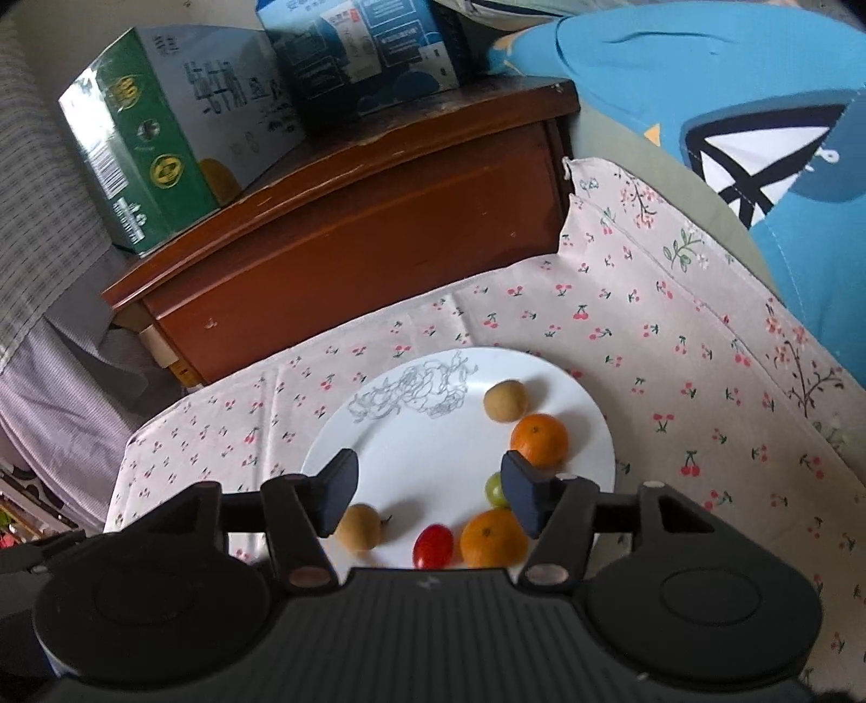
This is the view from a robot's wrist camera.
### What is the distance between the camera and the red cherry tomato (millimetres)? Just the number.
196

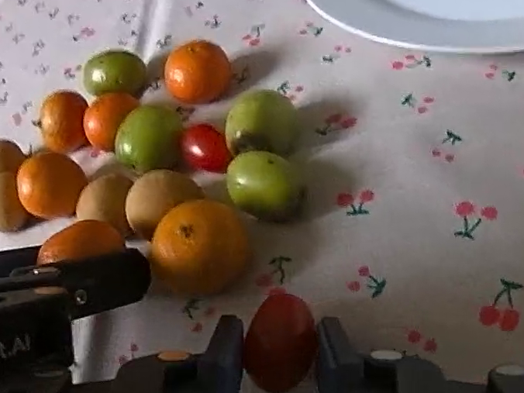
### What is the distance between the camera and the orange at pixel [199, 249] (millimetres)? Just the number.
186

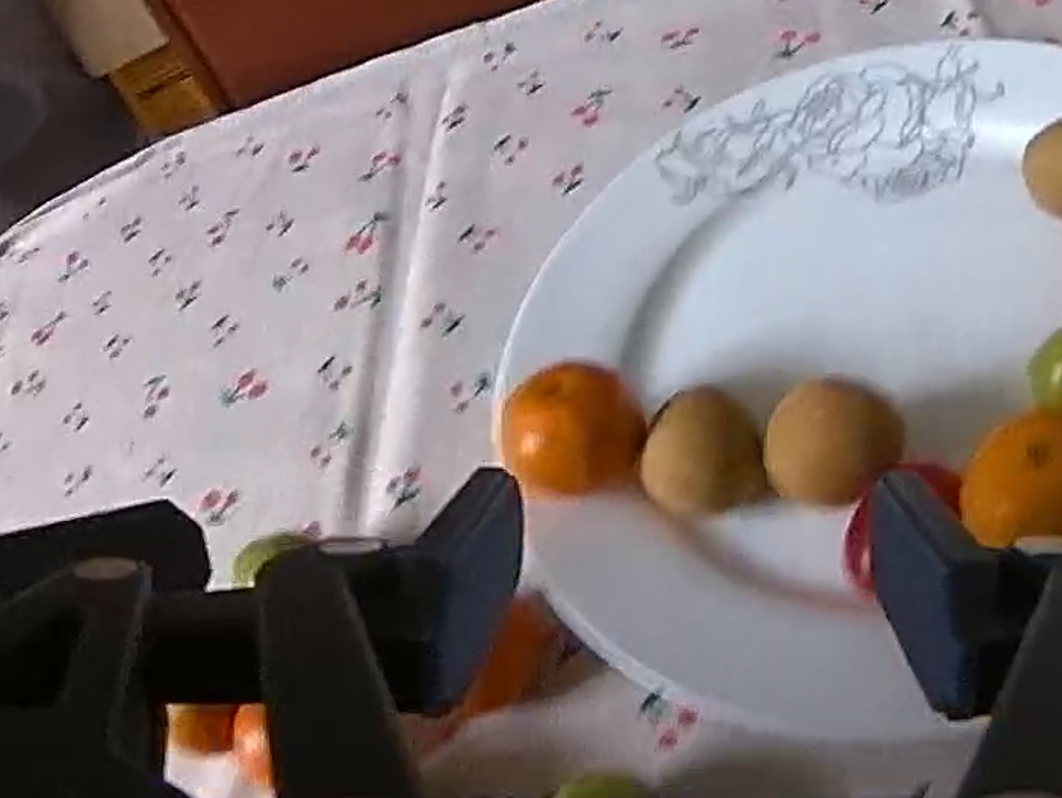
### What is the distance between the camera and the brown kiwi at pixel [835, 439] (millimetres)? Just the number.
229

